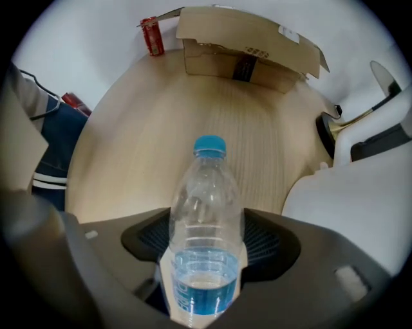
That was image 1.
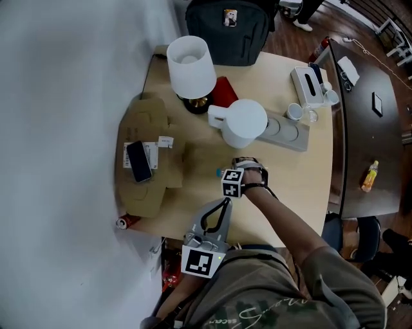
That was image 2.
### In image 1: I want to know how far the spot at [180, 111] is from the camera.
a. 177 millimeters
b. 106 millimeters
a

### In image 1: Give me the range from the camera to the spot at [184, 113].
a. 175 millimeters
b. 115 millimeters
a

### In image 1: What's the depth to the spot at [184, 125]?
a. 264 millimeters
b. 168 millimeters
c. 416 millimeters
b

